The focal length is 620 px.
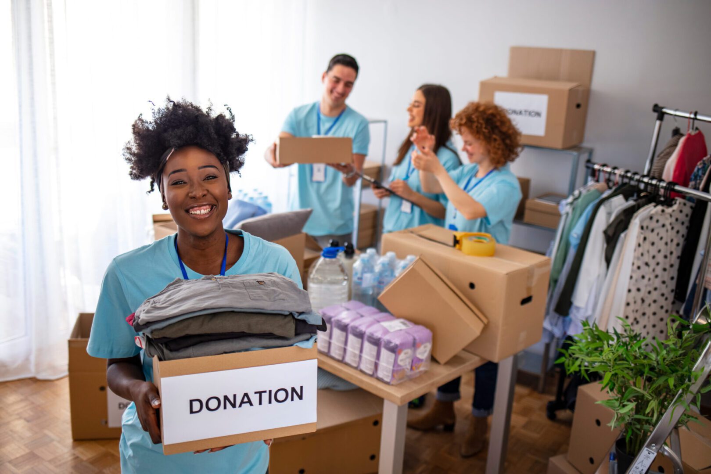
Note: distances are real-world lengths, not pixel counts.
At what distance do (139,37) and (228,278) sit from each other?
2.51 meters

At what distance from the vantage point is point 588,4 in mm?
3582

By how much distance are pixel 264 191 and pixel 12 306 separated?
5.79 ft

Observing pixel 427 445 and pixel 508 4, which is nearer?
pixel 427 445

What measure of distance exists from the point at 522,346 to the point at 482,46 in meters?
2.39

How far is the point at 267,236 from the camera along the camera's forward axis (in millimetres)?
2455

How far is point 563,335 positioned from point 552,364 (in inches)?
17.2

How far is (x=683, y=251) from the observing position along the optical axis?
290cm

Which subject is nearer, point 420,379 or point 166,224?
point 420,379

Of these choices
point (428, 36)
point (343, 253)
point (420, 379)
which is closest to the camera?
point (420, 379)

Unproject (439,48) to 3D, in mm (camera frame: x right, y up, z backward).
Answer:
(566, 1277, -4215)

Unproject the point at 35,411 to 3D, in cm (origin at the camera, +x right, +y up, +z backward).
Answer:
(-153, -83, -297)

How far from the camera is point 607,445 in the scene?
2.33m

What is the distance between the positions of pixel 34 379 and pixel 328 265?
1.93 meters

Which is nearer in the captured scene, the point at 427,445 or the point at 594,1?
the point at 427,445

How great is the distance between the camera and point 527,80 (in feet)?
11.8

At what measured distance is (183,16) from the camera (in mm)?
3498

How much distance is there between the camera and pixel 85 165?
3229 mm

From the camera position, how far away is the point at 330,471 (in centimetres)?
235

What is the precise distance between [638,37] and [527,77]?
64 centimetres

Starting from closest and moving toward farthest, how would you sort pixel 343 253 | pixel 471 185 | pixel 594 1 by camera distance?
1. pixel 343 253
2. pixel 471 185
3. pixel 594 1

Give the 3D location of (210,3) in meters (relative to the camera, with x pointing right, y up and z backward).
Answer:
(-0.86, 1.38, -3.68)

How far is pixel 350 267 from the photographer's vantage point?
2.46 meters
